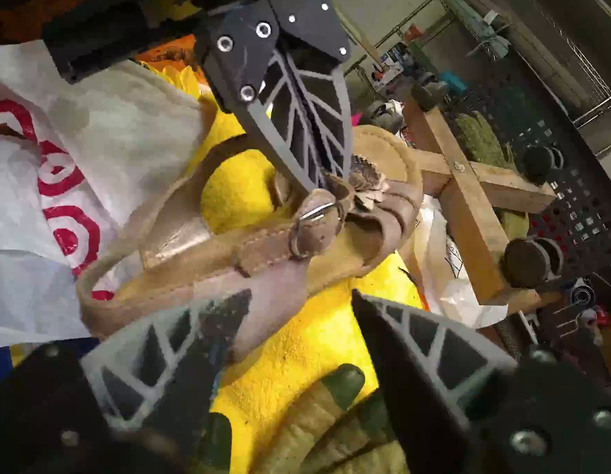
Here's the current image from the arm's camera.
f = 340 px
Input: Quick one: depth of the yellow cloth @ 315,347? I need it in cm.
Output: 20.6 cm
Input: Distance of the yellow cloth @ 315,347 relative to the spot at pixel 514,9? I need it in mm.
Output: 2609 mm
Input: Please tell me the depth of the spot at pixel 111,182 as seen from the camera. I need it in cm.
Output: 16.8 cm
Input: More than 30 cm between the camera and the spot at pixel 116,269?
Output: no
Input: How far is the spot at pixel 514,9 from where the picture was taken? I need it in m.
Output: 1.843 m
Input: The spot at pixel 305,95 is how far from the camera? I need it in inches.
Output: 5.1 in
